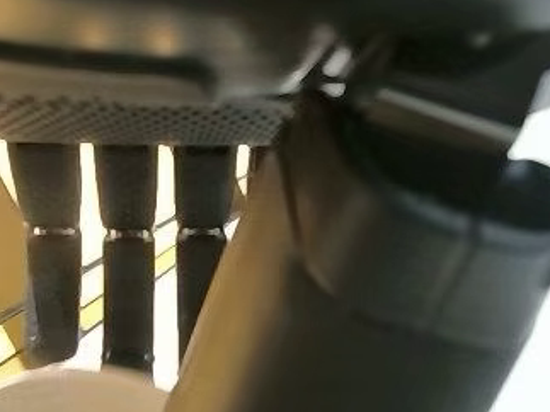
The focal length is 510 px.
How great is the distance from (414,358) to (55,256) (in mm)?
97

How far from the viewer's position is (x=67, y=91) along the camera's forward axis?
6.2 centimetres

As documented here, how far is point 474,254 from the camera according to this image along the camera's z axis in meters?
0.05

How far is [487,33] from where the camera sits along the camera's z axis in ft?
0.18

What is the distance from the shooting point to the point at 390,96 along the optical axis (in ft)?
0.18

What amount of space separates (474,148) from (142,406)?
0.365 feet

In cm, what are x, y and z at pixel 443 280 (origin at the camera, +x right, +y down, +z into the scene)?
(1.5, 0.7, 5.1)

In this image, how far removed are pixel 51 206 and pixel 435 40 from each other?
3.66 inches

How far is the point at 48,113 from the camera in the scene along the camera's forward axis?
7.4cm

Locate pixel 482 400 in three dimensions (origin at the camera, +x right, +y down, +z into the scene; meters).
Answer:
(0.022, 0.021, 0.056)

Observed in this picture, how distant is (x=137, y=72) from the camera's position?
0.06m

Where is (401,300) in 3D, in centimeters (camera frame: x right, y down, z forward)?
(1.2, 0.9, 5.2)

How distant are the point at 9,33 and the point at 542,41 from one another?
51 millimetres

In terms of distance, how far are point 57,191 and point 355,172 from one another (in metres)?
0.09

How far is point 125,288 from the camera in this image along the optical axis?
0.443 feet

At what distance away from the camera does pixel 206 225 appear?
0.14 m

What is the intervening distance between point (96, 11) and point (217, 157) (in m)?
0.08

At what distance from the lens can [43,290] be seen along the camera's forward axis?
0.12 metres
